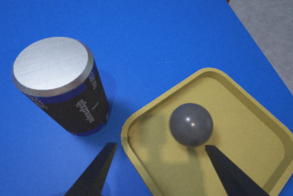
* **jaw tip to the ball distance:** 7 cm
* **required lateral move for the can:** left
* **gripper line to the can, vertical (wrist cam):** up 5 cm
